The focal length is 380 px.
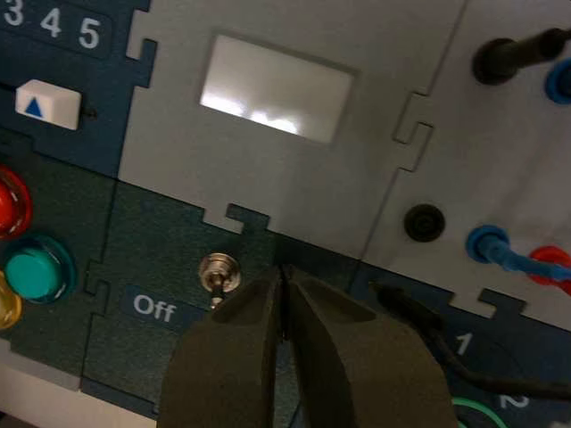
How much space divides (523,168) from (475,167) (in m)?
0.015

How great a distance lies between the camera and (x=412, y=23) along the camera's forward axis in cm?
12.7

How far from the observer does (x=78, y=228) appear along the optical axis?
0.155 m

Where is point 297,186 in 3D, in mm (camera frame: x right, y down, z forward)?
(4, -10, 144)

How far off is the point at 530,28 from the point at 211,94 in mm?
106

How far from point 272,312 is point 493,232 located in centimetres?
8.9

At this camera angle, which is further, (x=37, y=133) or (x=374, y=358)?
(x=37, y=133)

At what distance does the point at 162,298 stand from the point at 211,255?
0.031 metres

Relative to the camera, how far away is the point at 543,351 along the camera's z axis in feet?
0.503

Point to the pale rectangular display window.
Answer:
(277, 87)

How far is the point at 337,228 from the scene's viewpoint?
147 mm

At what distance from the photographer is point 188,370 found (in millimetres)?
70

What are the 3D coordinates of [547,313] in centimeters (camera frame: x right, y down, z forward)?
(9.8, 3.7, 14.9)

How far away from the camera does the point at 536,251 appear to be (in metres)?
0.142

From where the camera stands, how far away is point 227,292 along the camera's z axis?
158mm

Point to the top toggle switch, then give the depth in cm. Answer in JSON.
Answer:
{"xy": [219, 270], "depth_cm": 15.2}

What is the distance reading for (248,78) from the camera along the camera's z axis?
0.135 m

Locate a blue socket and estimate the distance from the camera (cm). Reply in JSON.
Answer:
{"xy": [487, 239], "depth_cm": 13.9}

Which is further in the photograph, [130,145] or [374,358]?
[130,145]

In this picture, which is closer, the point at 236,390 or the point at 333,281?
the point at 236,390

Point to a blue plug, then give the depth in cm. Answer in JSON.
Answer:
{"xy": [507, 257], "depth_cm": 12.4}
